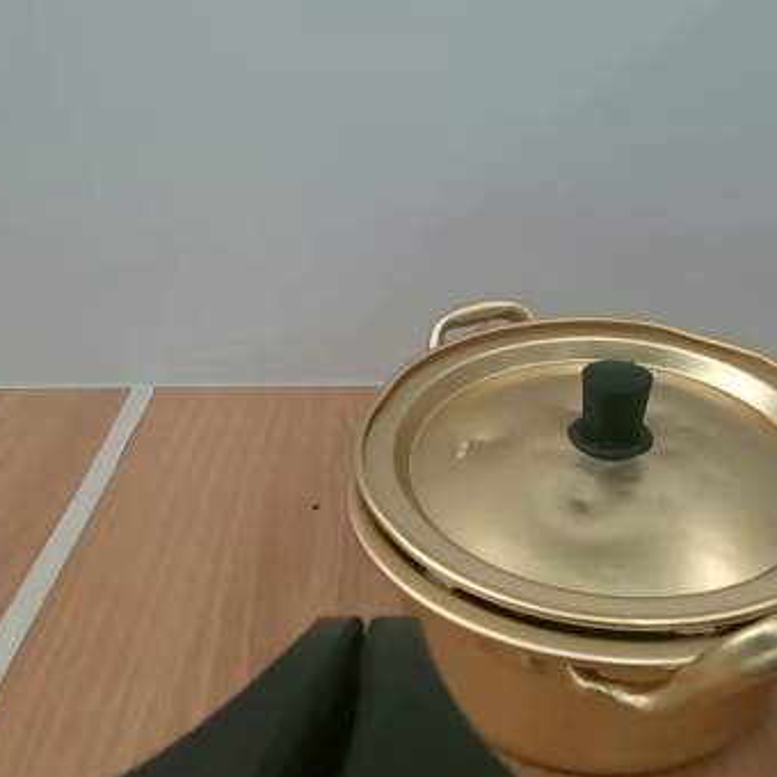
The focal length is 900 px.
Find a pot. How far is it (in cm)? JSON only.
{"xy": [627, 510], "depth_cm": 26.7}
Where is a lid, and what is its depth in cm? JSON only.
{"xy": [593, 471], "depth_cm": 28.1}
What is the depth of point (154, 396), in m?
0.48
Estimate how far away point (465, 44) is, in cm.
41.0
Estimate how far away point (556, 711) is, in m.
0.25
